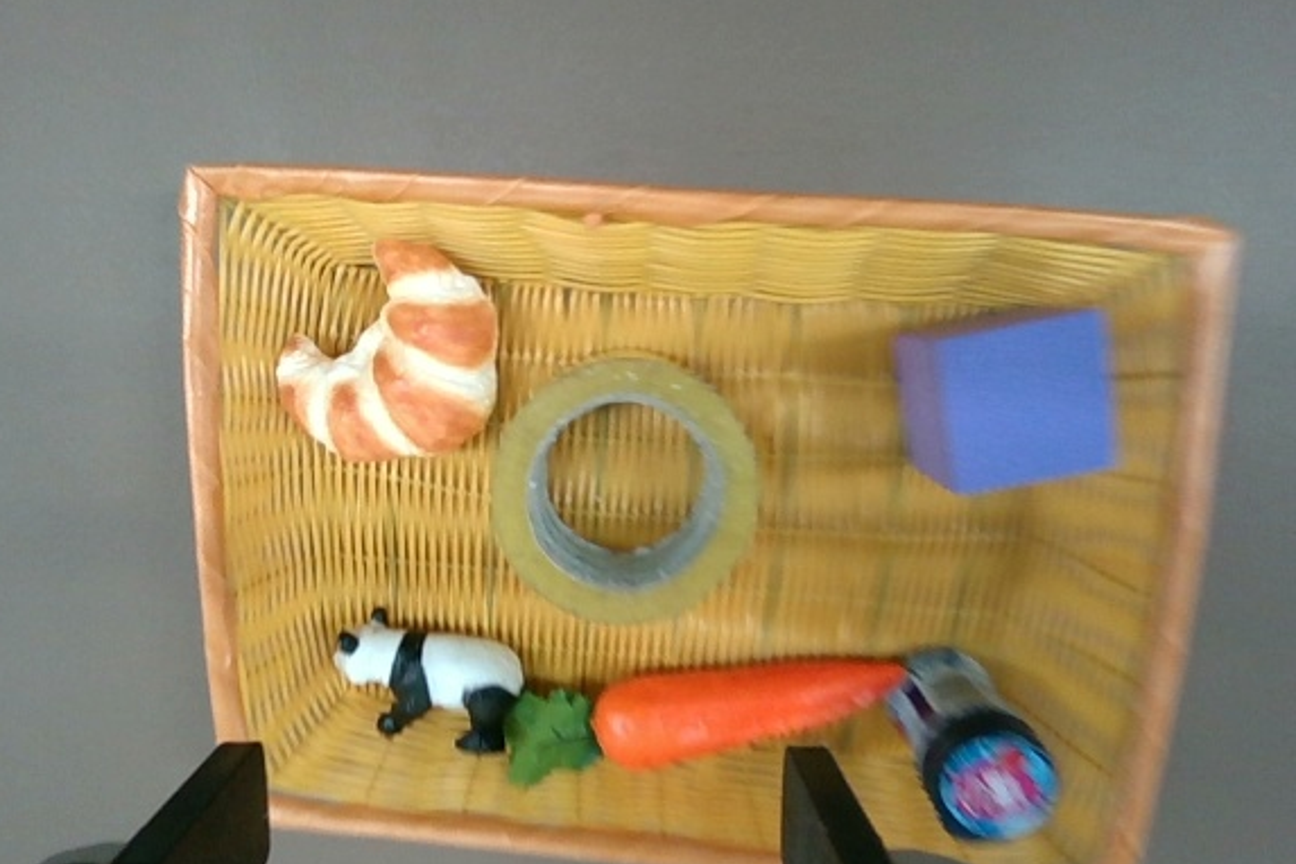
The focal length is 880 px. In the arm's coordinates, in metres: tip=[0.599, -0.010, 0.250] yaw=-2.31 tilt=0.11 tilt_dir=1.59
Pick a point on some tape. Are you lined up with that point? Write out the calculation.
Tape: pixel (600, 582)
Where the gripper would land: (601, 509)
Offset right in the image ≈ 0.002 m
Offset up in the image ≈ -0.023 m
Image right, in the arm's axes = (cos(yaw), sin(yaw)) = (cos(-2.31), sin(-2.31)) = (-0.674, -0.739)
Image up, in the arm's axes = (-sin(yaw), cos(yaw)) = (0.739, -0.674)
Move = offset right * image right + offset up * image up = 0.002 * (-0.674, -0.739) + (-0.023) * (0.739, -0.674) = (-0.018, 0.014) m
Target = tip + move = (0.599, -0.010) + (-0.018, 0.014) = (0.581, 0.004) m
Length of the move = sqrt((-0.018)^2 + 0.014^2) = 0.023 m
Lined up (within 0.02 m)? 0.023 >= 0.02, so no
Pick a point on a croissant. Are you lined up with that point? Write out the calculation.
Croissant: pixel (415, 390)
Where the gripper would land: (601, 509)
Offset right in the image ≈ -0.072 m
Offset up in the image ≈ 0.061 m
Image right, in the arm's axes = (cos(yaw), sin(yaw)) = (cos(-2.31), sin(-2.31)) = (-0.674, -0.739)
Image up, in the arm's axes = (-sin(yaw), cos(yaw)) = (0.739, -0.674)
Move = offset right * image right + offset up * image up = -0.072 * (-0.674, -0.739) + 0.061 * (0.739, -0.674) = (0.094, 0.012) m
Target = tip + move = (0.599, -0.010) + (0.094, 0.012) = (0.693, 0.002) m
Length of the move = sqrt(0.094^2 + 0.012^2) = 0.095 m
Lined up (within 0.02 m)? 0.095 >= 0.02, so no
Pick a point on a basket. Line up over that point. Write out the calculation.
Basket: pixel (776, 297)
Where the gripper would land: (601, 509)
Offset right in the image ≈ 0.080 m
Offset up in the image ≈ 0.097 m
Image right, in the arm's axes = (cos(yaw), sin(yaw)) = (cos(-2.31), sin(-2.31)) = (-0.674, -0.739)
Image up, in the arm's axes = (-sin(yaw), cos(yaw)) = (0.739, -0.674)
Move = offset right * image right + offset up * image up = 0.080 * (-0.674, -0.739) + 0.097 * (0.739, -0.674) = (0.018, -0.124) m
Target = tip + move = (0.599, -0.010) + (0.018, -0.124) = (0.617, -0.134) m
Length of the move = sqrt(0.018^2 + (-0.124)^2) = 0.125 m
Lined up before moving (within 0.02 m)? 0.125 >= 0.02, so no
